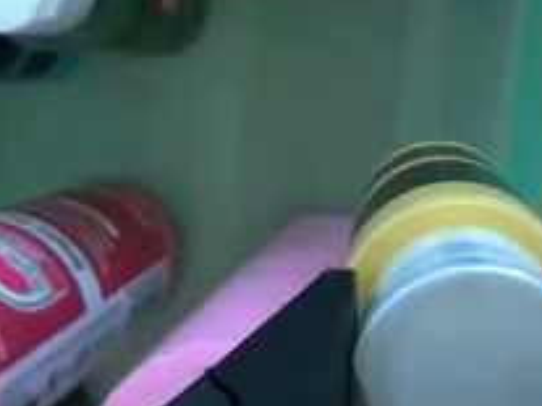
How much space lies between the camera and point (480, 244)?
0.095 metres

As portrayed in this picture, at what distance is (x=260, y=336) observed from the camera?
0.085m

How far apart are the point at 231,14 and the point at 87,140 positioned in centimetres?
6.1

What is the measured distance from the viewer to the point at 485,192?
11.1 cm

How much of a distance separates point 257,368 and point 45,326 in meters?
0.116

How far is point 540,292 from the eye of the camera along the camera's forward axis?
83 millimetres

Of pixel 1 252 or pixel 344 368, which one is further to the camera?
pixel 1 252

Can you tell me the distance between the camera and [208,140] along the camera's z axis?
0.271 meters

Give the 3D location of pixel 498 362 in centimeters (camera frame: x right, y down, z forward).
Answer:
(2.3, 1.6, 8.4)

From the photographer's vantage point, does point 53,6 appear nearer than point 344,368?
No

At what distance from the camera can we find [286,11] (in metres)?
0.261

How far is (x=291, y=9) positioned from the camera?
0.854 ft

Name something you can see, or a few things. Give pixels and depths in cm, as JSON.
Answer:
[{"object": "yellow bottle", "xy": [435, 216], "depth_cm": 10.6}]

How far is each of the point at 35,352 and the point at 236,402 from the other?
117 mm

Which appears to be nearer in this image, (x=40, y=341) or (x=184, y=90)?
(x=40, y=341)

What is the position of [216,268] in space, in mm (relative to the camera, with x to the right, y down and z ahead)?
(-16, 21, 277)

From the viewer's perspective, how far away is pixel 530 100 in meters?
0.248
